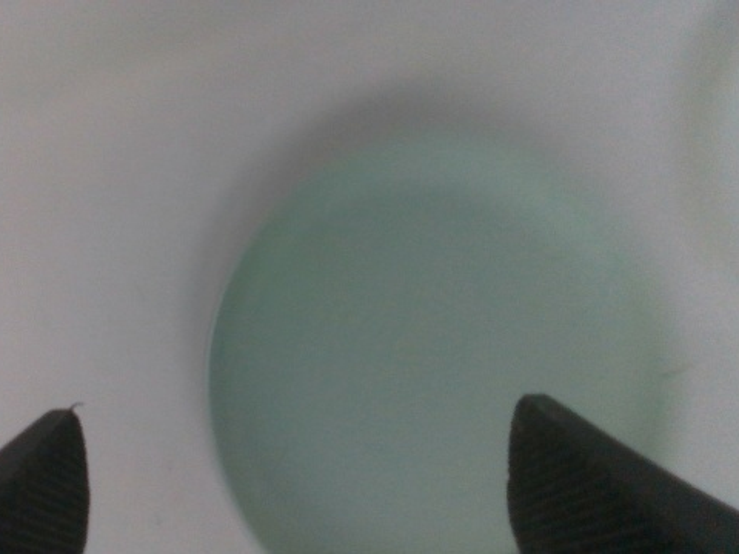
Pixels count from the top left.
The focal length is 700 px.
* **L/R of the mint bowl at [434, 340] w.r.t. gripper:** right
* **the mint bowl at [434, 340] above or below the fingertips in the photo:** above
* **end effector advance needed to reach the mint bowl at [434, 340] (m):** 0.156
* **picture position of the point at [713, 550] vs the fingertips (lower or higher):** lower
